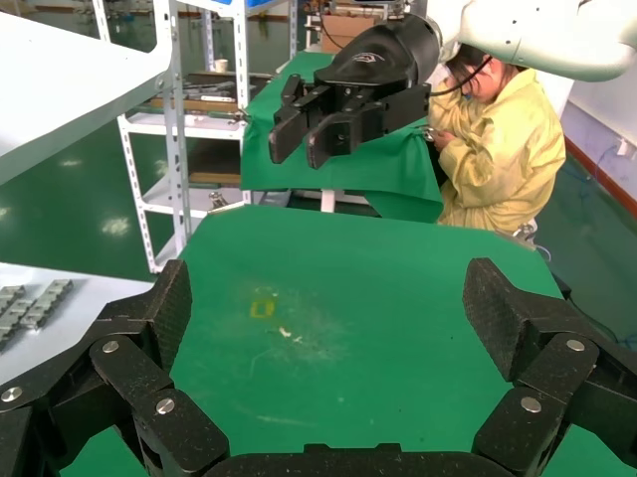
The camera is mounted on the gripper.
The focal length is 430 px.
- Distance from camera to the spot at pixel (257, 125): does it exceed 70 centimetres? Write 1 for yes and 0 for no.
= 1
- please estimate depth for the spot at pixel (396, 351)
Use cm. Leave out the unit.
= 55.2
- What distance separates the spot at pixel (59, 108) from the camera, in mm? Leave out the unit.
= 439
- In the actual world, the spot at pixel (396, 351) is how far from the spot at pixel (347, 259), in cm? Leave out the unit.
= 19.8
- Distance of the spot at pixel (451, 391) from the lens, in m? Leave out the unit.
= 0.508
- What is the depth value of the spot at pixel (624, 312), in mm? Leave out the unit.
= 1948
